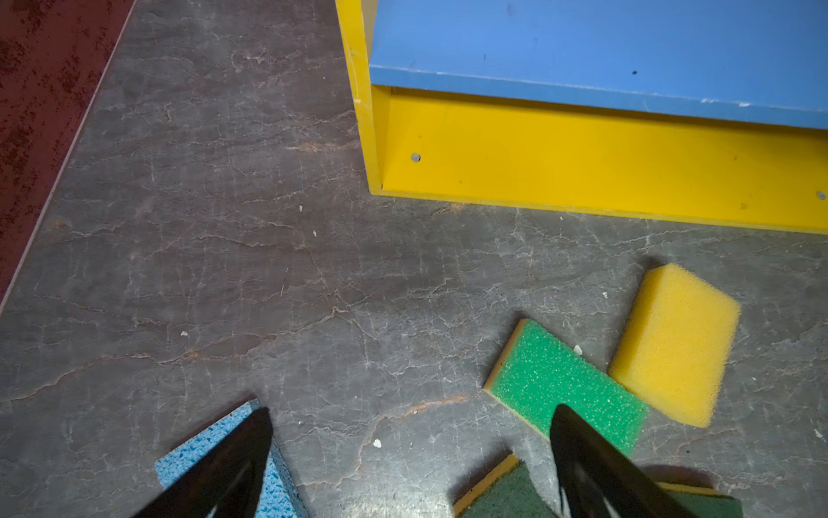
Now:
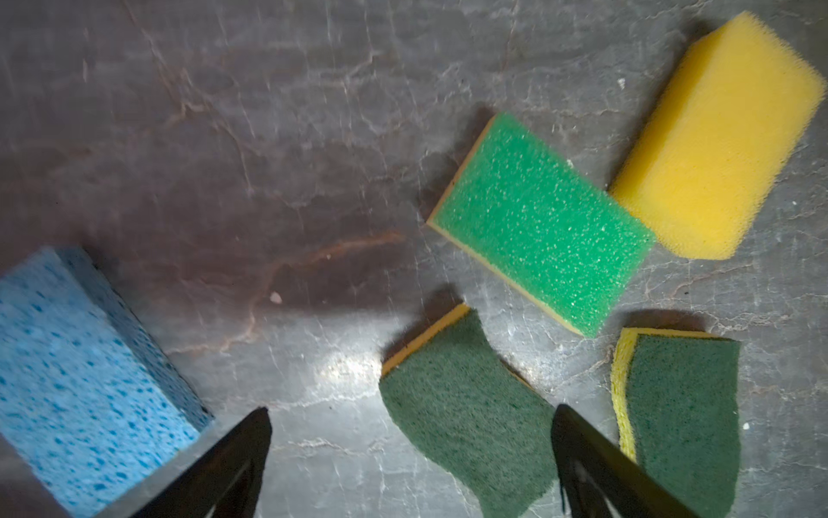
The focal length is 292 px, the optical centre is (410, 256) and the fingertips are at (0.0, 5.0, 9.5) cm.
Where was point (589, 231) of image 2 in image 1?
[599, 402]
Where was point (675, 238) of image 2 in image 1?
[662, 409]
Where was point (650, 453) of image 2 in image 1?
out of view
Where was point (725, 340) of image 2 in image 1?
[726, 498]
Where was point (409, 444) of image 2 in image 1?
out of view
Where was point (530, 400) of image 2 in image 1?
out of view
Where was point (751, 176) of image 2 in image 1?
[706, 365]
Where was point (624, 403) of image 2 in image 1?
out of view
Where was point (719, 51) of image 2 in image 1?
[662, 284]
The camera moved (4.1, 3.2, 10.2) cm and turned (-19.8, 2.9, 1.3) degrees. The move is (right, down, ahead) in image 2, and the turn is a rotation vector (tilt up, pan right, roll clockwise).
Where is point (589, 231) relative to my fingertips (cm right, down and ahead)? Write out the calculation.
Same point in image 1: (599, 402)
Lens distortion: small, but non-square pixels can throw off triangulation
Depth ≈ 16.3 cm
Right of the camera = (x - centre x) * depth / focal length = (589 - 410) * 16.3 / 292 = 10.0 cm
Down from the camera = (y - centre y) * depth / focal length = (231 - 256) * 16.3 / 292 = -1.4 cm
Offset = (right, down, depth) - fingertips = (10.0, -1.4, 16.3) - (0.0, 5.0, 9.5) = (10.0, -6.4, 6.8) cm
Would closing now pinch that exact spot? no
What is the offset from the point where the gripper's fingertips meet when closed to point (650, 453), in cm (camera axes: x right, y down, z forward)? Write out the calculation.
Same point in image 1: out of view, so can't triangulate
Depth ≈ 17.1 cm
Right of the camera ≈ 14.1 cm
Down from the camera ≈ 10.8 cm
Offset = (right, down, depth) - fingertips = (14.1, 10.8, 17.1) - (0.0, 5.0, 9.5) = (14.1, 5.8, 7.6) cm
Would closing now pinch that exact spot? no
